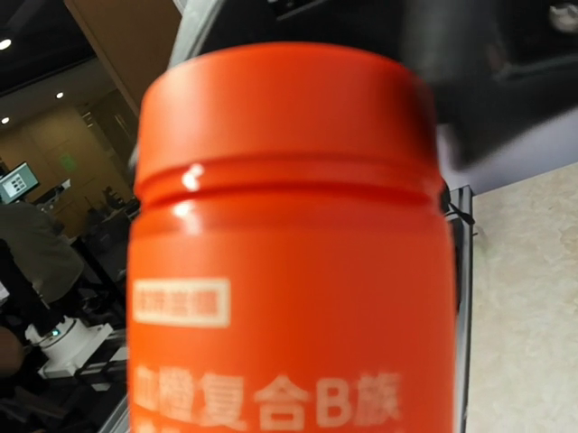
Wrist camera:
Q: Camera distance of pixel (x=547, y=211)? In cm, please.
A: I'd say 58.7cm.
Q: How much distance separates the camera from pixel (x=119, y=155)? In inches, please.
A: Close to 173.6in.
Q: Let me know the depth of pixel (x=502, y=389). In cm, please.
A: Close to 39.4cm.
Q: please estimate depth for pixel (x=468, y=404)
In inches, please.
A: 15.8in.
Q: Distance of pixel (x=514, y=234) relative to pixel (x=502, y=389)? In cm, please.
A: Roughly 26.3cm.
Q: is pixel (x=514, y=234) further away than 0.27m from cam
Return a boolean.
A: true
